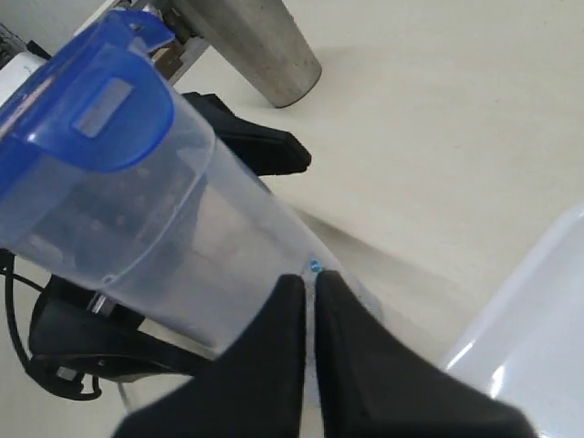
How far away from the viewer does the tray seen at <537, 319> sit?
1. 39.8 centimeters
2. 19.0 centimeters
2

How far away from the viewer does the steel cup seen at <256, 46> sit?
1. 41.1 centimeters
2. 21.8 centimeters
1

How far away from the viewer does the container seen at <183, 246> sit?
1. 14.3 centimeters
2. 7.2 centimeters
1

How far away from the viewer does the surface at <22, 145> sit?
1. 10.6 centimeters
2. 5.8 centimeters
1

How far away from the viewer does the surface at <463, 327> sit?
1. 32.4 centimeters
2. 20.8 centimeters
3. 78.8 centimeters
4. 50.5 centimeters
2

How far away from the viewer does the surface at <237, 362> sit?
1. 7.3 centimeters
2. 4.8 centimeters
1

